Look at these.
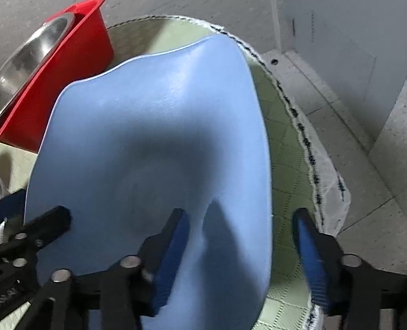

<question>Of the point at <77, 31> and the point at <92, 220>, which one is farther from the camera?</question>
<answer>point at <77, 31></answer>
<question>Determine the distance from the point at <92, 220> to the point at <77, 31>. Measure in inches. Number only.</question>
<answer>7.4</answer>
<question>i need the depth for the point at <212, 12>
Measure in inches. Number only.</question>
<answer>44.1</answer>
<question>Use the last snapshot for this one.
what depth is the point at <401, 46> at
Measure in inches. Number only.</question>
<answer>20.0</answer>
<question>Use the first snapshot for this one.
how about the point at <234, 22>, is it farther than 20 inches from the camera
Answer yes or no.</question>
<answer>yes</answer>
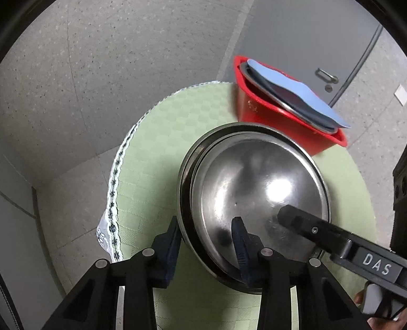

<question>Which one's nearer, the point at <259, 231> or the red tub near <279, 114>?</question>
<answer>point at <259, 231></answer>
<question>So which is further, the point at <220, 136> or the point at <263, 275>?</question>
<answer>point at <220, 136></answer>
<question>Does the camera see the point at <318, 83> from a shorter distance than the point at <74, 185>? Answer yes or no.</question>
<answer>yes</answer>
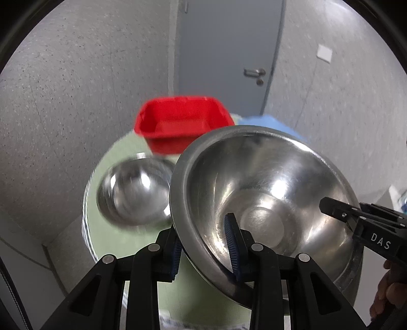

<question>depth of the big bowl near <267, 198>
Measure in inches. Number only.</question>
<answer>7.8</answer>
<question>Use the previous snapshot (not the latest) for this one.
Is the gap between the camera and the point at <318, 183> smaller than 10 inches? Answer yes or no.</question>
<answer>yes</answer>
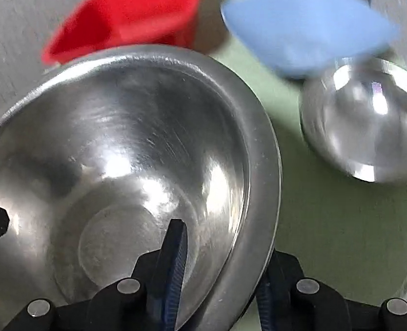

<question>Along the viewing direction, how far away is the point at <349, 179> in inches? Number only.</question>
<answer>9.0</answer>
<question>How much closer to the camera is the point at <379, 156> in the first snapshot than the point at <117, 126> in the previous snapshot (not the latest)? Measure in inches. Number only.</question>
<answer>11.9</answer>
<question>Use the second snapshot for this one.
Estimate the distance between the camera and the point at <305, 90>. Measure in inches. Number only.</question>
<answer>11.8</answer>
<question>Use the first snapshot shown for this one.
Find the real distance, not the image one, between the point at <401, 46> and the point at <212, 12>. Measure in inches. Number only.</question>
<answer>37.3</answer>
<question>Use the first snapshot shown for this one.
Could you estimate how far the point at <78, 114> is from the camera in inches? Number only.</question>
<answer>6.9</answer>
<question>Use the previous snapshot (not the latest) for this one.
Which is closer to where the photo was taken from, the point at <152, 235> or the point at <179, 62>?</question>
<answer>point at <152, 235></answer>
